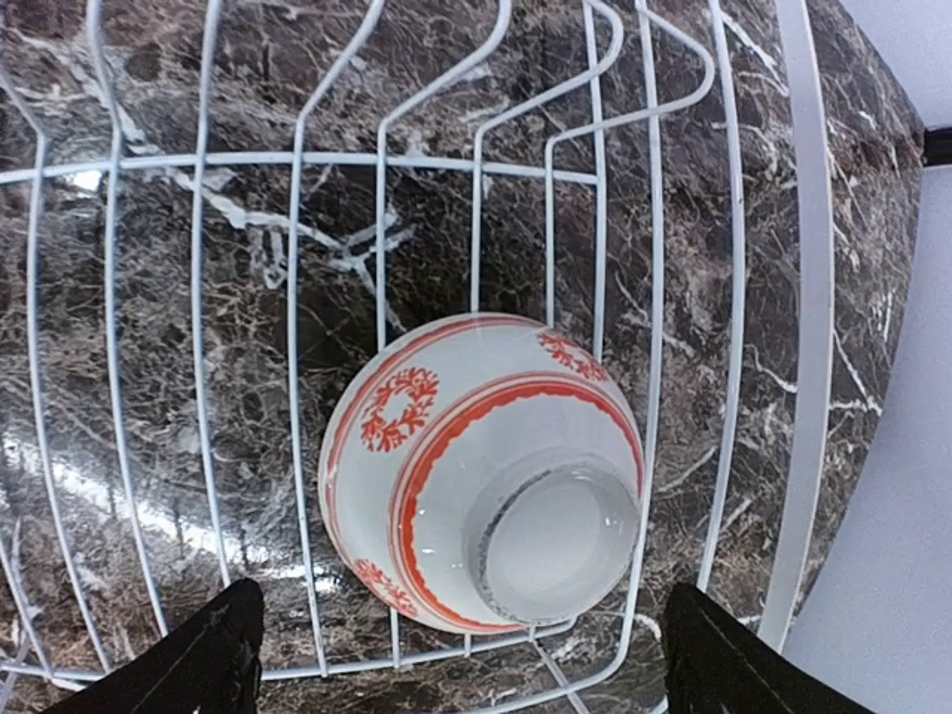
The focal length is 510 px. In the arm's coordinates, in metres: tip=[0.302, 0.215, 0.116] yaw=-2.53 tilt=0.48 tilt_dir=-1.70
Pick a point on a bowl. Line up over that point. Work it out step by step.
Bowl: at (481, 476)
Where the gripper would land: (421, 549)
Offset right in the image ≈ 0.014 m
Offset up in the image ≈ 0.020 m
Image right, in the arm's axes = (cos(yaw), sin(yaw)) = (cos(-2.53), sin(-2.53)) = (-0.819, -0.574)
Image up, in the arm's axes = (-sin(yaw), cos(yaw)) = (0.574, -0.819)
Move = offset right × image right + offset up × image up = 0.014 × (-0.819, -0.574) + 0.020 × (0.574, -0.819) = (0.000, -0.024) m
Goal = tip + move = (0.302, 0.215) + (0.000, -0.024) = (0.302, 0.191) m
Distance to move = √(0.000² + (-0.024)²) = 0.024 m
Lined up to begin with (within 0.02 m)? 0.024 ≥ 0.02, so no
